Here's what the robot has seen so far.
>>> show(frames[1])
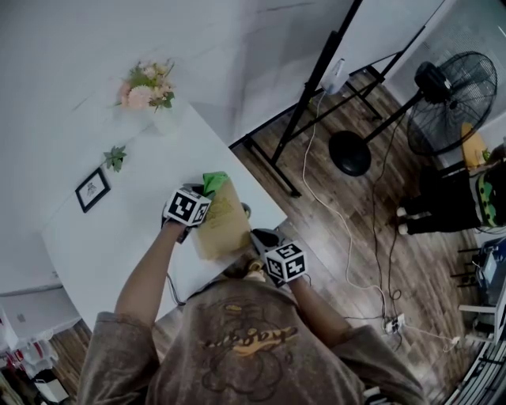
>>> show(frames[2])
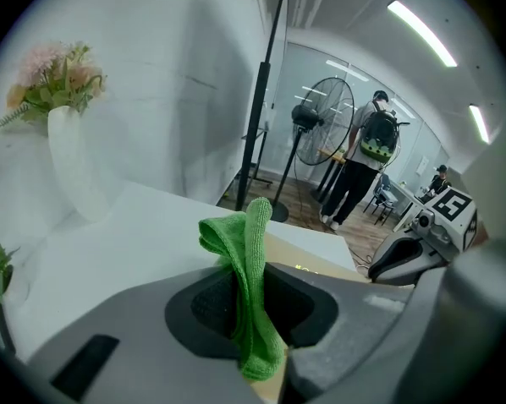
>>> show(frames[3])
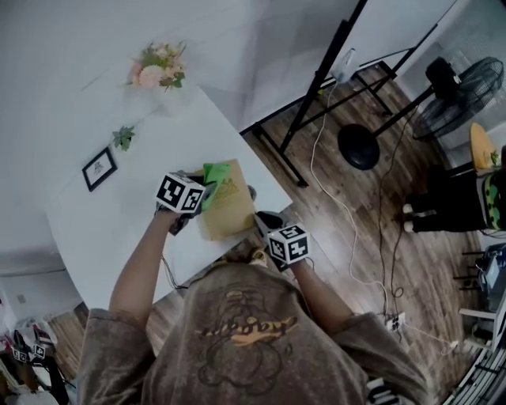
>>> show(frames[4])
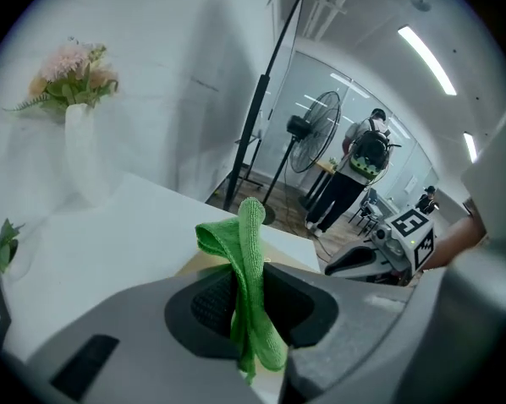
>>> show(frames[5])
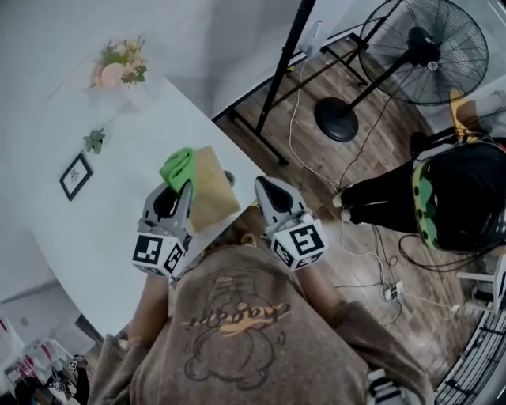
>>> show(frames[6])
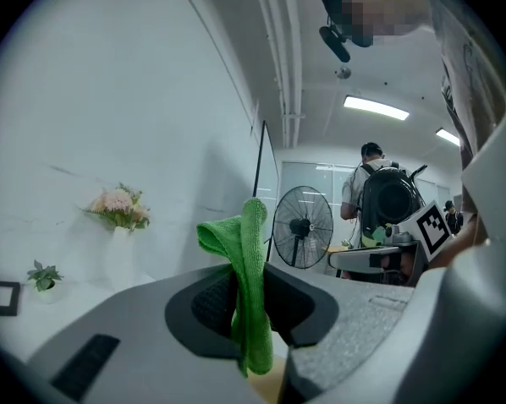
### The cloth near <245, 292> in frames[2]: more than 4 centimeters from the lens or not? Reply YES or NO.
YES.

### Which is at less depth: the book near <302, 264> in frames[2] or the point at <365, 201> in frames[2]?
the book near <302, 264> in frames[2]

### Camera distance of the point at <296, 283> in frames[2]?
Roughly 6.6 centimeters.

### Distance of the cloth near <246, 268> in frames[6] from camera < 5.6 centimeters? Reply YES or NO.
NO.

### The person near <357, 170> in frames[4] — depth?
Roughly 106.4 centimeters from the viewpoint.

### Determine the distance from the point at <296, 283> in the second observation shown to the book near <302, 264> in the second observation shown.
It's about 8.7 centimeters.

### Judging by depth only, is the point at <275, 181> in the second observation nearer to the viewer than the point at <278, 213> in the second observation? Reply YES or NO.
NO.

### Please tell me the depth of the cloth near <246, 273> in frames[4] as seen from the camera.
Somewhere near 8.9 centimeters.

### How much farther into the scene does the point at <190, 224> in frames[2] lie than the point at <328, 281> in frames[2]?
Roughly 15.5 centimeters farther from the camera.

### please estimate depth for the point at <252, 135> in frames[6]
It's roughly 160.1 centimeters from the lens.

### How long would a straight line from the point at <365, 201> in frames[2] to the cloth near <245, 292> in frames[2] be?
Close to 333.6 centimeters.

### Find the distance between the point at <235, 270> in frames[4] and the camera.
The point at <235, 270> in frames[4] sits about 9.0 centimeters away.

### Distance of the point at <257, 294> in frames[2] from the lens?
It's roughly 8.7 centimeters from the lens.

